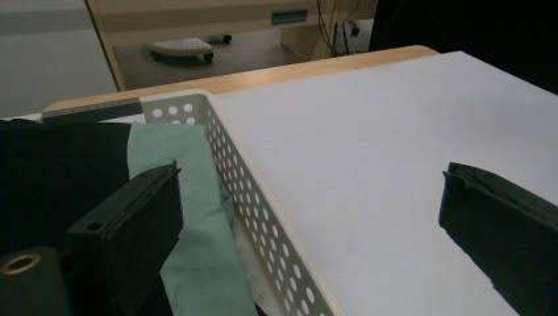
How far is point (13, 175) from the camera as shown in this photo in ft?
0.634

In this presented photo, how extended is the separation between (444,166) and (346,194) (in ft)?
0.457

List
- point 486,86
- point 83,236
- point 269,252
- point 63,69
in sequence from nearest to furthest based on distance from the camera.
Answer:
point 83,236
point 269,252
point 486,86
point 63,69

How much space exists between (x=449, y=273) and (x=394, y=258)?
0.047m

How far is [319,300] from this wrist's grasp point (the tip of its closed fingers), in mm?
78

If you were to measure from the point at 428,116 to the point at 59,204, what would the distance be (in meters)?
0.453

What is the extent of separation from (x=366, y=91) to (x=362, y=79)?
0.042m

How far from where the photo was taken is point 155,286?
187mm

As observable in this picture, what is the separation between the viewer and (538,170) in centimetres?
35.3

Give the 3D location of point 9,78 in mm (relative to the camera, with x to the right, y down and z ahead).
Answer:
(-1062, -314, 1118)

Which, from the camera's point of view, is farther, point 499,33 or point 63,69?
point 63,69

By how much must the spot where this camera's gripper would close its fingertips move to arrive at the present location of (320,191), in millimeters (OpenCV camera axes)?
(34, 29, 194)

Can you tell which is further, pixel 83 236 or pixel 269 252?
pixel 269 252

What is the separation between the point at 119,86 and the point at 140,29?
28.1cm

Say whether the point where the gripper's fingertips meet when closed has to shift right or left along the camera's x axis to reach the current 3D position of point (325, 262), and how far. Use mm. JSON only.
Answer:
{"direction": "right", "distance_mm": 30}

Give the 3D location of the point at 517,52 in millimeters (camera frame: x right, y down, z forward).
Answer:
(864, -384, 1027)

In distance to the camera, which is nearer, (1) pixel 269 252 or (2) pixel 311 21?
(1) pixel 269 252

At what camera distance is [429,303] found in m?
0.226

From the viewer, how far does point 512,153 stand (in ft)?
1.229

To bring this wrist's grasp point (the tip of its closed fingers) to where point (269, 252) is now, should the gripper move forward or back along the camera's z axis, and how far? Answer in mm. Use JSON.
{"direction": "forward", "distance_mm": 97}

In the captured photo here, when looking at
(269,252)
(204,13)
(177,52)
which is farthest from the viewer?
(177,52)

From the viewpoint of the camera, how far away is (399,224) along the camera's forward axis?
282 mm

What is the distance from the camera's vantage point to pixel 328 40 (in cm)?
170.2

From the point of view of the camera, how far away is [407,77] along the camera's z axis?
1.727ft

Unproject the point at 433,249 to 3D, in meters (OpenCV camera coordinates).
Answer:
(0.143, 0.085, 0.263)

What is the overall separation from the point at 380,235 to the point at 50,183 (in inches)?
10.66

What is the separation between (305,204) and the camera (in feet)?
0.964
